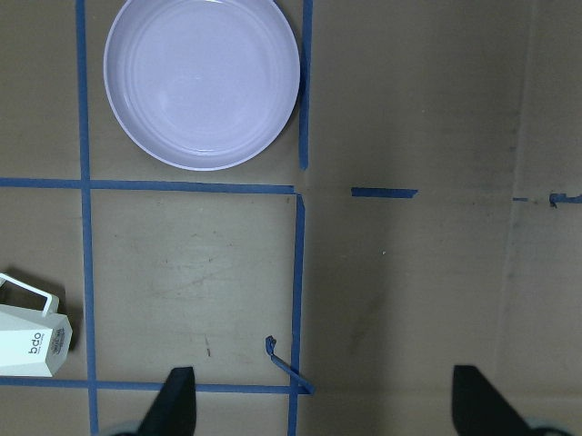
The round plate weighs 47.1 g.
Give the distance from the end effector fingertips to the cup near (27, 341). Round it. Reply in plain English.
The gap from the gripper tips to the cup near (27, 341) is around 0.40 m.

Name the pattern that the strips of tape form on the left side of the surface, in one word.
Grid

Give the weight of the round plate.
47.1 g

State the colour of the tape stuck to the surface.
The tape is blue.

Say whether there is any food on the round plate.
No, it's empty.

